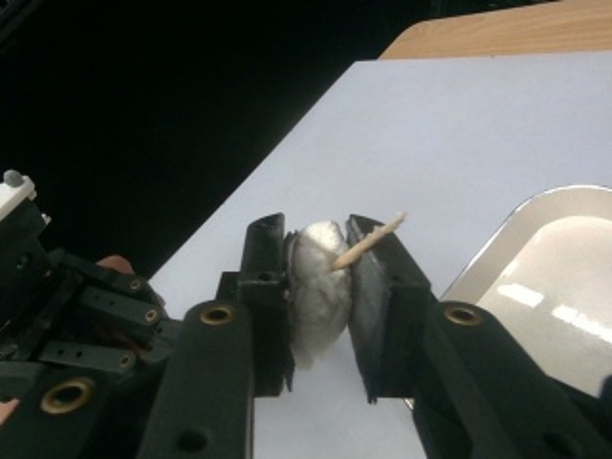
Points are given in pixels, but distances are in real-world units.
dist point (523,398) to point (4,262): 8 in
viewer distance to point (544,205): 9 in
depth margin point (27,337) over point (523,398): 5 in
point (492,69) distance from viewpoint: 15 in
